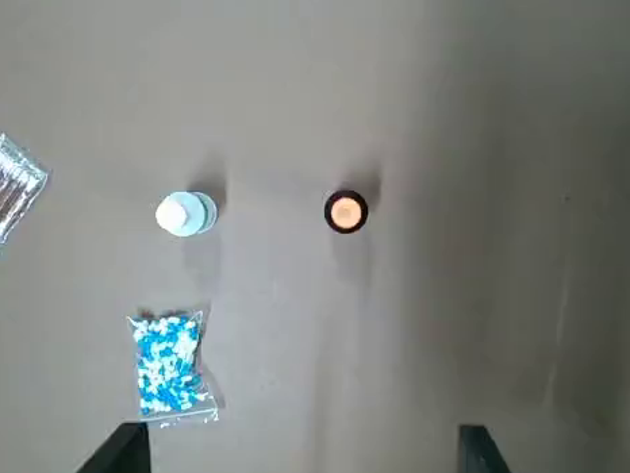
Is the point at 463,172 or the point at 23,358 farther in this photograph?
the point at 23,358

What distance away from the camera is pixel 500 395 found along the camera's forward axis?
607 mm

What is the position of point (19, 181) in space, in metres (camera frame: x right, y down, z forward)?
(-0.341, -0.063, 0.621)

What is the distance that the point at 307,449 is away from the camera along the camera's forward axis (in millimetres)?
624

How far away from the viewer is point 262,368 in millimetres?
620

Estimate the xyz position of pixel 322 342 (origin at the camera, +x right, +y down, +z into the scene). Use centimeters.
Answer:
(0.9, 12.6, 61.4)

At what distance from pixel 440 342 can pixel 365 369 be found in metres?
0.093

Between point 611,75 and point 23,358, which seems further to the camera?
point 23,358

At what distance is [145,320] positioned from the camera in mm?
613

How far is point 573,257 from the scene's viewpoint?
0.592m

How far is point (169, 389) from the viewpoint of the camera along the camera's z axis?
62.0 centimetres

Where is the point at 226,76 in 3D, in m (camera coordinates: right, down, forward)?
(-0.098, -0.179, 0.600)

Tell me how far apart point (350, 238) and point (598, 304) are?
299mm

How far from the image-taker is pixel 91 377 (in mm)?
632

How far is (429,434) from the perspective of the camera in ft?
2.016

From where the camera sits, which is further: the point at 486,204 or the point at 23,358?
the point at 23,358

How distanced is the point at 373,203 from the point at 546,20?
0.905 ft

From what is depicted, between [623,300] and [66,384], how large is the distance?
2.198ft

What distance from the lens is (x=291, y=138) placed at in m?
0.601

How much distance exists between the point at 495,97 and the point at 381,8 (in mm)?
160

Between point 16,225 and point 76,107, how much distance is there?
15.5 centimetres
